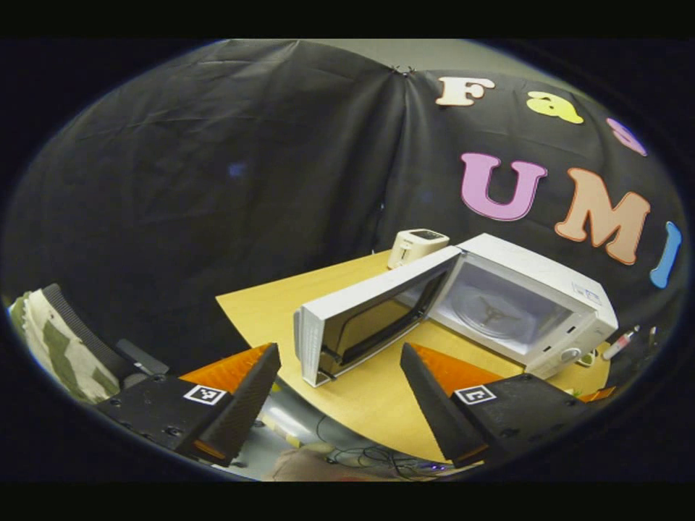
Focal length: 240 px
[request] The point at (x=324, y=318) is how far from the camera in inches? Leave out the unit.
[reply] 8.8
[request] Looking at this photo, what's the depth of the point at (x=326, y=156) in inches? Leave out the unit.
[reply] 27.5
[request] What's the distance from my viewpoint to the point at (x=509, y=372) in inches? Leave out the unit.
[reply] 14.2
[request] Compare the depth of the point at (x=208, y=324) and the point at (x=369, y=234). Which is farther?
[reply] point at (x=369, y=234)
[request] What distance is the point at (x=302, y=142) from the camera at in inches? Leave out the unit.
[reply] 24.5
[request] how far is the point at (x=302, y=142) from the point at (x=326, y=156) in real life
I need it in inches. Leave out the unit.
[reply] 4.1
